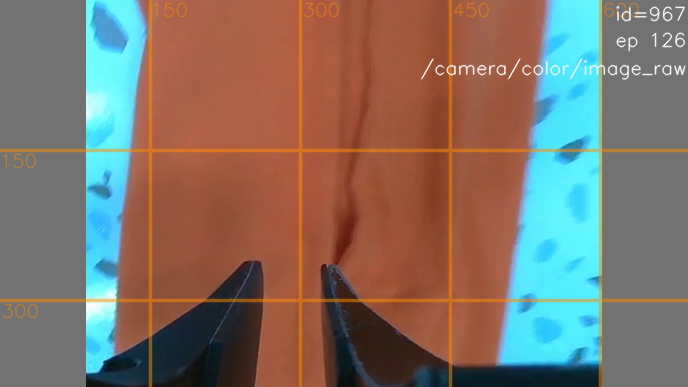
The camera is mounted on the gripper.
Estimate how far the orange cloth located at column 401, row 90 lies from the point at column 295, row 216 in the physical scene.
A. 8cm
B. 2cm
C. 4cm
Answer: A. 8cm
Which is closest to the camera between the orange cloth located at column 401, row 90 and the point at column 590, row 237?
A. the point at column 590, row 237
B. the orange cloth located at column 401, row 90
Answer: B. the orange cloth located at column 401, row 90
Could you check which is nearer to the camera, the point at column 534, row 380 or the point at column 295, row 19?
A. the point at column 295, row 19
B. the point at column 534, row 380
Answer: B. the point at column 534, row 380
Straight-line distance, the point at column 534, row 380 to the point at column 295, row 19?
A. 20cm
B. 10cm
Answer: A. 20cm
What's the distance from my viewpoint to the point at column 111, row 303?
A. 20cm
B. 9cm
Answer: A. 20cm
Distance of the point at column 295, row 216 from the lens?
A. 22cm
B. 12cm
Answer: A. 22cm
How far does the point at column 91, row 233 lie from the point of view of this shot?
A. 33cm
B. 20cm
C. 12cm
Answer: B. 20cm
